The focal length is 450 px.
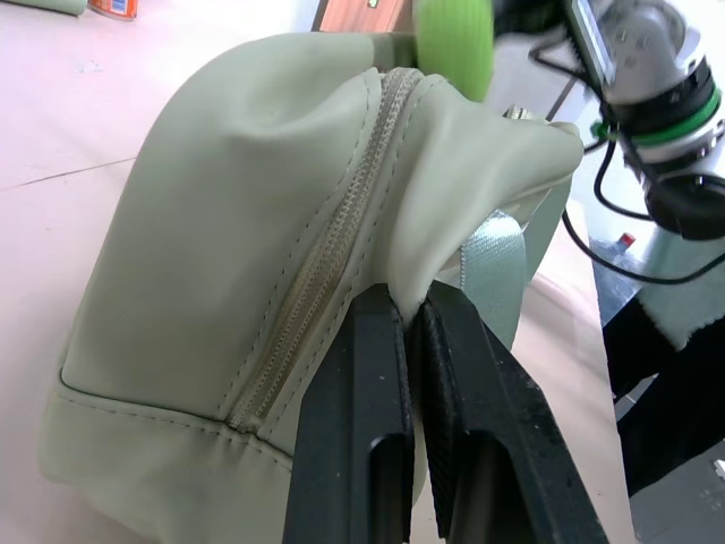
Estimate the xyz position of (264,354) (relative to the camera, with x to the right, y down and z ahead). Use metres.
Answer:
(-0.023, 0.018, 0.102)

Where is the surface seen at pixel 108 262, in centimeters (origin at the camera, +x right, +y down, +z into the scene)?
(-5.6, -0.3, 9.6)

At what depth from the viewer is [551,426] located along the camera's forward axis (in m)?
0.061

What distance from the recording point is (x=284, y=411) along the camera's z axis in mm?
103

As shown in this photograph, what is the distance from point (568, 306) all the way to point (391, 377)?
397 millimetres

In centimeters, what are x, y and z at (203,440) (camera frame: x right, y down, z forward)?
(-3.8, 4.0, 10.5)

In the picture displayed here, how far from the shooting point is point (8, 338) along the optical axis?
17.8 cm

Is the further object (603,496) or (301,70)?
(603,496)

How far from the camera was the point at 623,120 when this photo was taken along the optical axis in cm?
29.8

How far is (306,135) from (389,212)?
24 millimetres

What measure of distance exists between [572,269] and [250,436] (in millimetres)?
508

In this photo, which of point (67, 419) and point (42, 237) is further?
point (42, 237)

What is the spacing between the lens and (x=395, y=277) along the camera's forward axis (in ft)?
0.288

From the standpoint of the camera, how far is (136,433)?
105 millimetres

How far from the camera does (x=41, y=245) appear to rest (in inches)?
8.88

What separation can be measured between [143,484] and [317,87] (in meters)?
0.106

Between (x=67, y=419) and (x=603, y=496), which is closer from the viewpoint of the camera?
(x=67, y=419)

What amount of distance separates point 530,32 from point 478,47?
0.081 m

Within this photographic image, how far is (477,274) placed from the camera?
10.4 cm

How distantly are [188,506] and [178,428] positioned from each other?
20 millimetres

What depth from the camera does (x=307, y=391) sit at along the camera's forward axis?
0.213 ft
